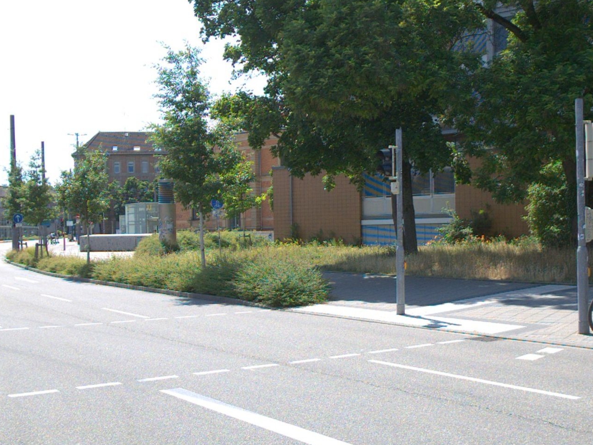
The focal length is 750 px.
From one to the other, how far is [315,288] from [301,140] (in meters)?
10.9

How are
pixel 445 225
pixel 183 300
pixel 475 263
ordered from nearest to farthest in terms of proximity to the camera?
pixel 183 300
pixel 475 263
pixel 445 225

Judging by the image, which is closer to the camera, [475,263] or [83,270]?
[475,263]

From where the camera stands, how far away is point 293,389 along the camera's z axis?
777cm

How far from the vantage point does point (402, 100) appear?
2129cm

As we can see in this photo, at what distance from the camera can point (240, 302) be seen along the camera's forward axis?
18334mm

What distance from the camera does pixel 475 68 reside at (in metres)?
20.4

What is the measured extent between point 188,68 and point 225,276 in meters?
6.15

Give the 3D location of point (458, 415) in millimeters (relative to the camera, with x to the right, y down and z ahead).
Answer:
(1438, 1629, 6632)

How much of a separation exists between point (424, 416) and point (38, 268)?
110 feet

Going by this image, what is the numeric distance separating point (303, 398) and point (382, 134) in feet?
52.3

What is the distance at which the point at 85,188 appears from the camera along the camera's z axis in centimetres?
3154

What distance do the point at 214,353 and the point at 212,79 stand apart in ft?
43.8

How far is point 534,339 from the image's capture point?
11293 millimetres

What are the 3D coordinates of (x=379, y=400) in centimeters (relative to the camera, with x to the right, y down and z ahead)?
(81, 164, 723)

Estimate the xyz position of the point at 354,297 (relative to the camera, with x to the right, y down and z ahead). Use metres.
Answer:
(1.41, 1.74, 18.29)

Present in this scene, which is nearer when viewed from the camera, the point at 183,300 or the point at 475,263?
the point at 183,300

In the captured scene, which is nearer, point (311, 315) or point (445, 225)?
point (311, 315)

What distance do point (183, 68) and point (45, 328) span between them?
1048 centimetres

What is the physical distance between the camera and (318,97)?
67.5 feet

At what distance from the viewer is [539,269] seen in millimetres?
19961

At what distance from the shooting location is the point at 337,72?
2046 centimetres

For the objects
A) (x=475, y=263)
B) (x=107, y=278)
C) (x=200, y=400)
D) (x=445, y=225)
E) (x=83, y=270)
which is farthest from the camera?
(x=445, y=225)
